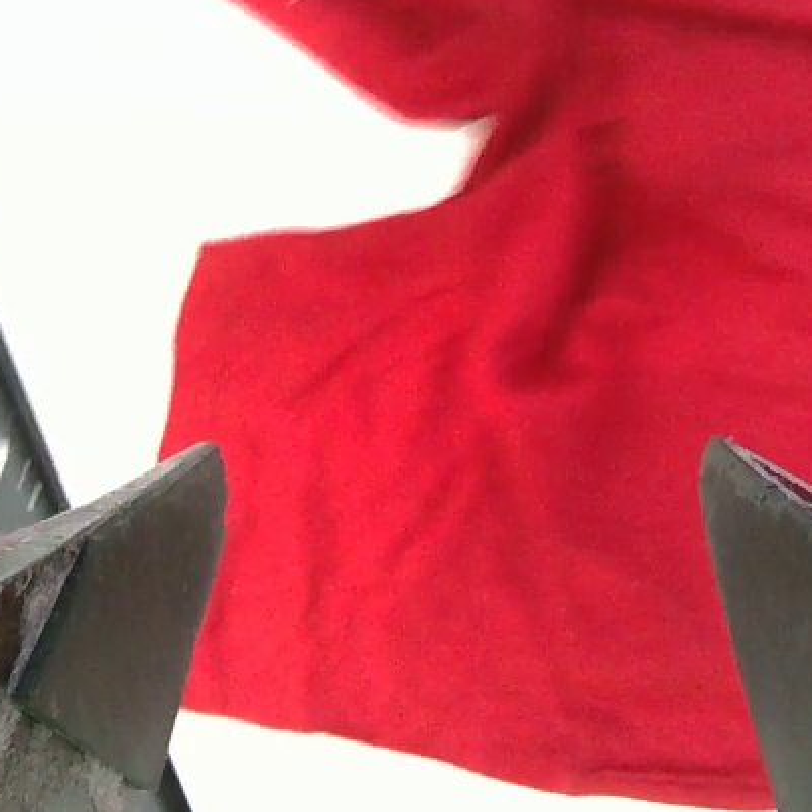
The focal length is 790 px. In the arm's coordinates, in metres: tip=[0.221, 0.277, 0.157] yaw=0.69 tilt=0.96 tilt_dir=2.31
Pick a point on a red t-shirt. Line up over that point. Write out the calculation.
Red t-shirt: pixel (792, 200)
Spot straight below the gripper: (497, 443)
Error right in the image ≈ 0.105 m
Error up in the image ≈ 0.087 m
Image right, in the arm's axes = (cos(yaw), sin(yaw)) = (cos(0.69), sin(0.69)) = (0.771, 0.637)
Image up, in the arm's axes = (-sin(yaw), cos(yaw)) = (-0.637, 0.771)
Move = error right × image right + error up × image up = 0.105 × (0.771, 0.637) + 0.087 × (-0.637, 0.771) = (0.026, 0.134) m
Goal = tip + move = (0.221, 0.277) + (0.026, 0.134) = (0.247, 0.411) m
Distance to move = √(0.026² + 0.134²) = 0.136 m
Already lined up (within 0.02 m)? 0.136 ≥ 0.02, so no
